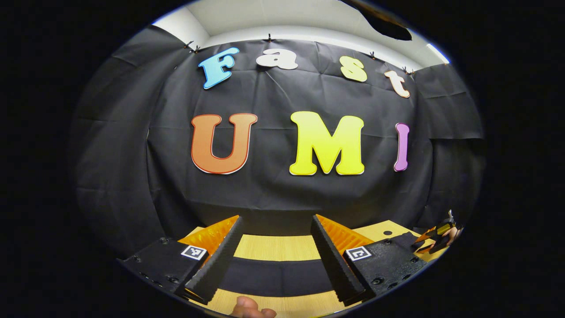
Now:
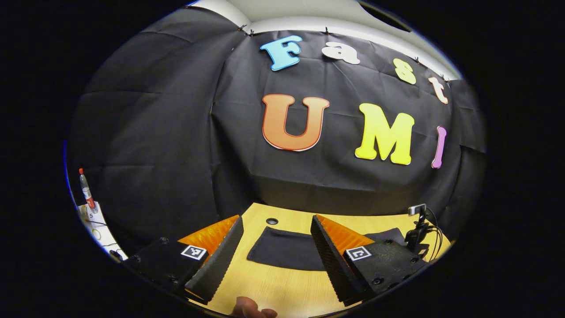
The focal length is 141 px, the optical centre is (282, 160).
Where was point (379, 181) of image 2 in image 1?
[326, 198]
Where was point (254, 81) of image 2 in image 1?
[186, 102]
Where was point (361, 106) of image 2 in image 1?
[293, 115]
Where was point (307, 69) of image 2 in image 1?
[238, 82]
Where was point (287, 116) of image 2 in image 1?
[213, 138]
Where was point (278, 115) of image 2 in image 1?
[205, 137]
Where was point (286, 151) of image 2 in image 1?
[215, 175]
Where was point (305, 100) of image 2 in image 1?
[232, 117]
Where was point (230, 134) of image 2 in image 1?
[164, 160]
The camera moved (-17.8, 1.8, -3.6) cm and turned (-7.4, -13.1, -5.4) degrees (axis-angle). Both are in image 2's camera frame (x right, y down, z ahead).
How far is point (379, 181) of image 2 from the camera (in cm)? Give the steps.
In image 1: (326, 198)
Lens distortion: too large to triangulate
Estimated depth ≈ 58.1 cm
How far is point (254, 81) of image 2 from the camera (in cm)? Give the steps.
In image 1: (186, 102)
Lens distortion: too large to triangulate
Estimated depth ≈ 62.4 cm
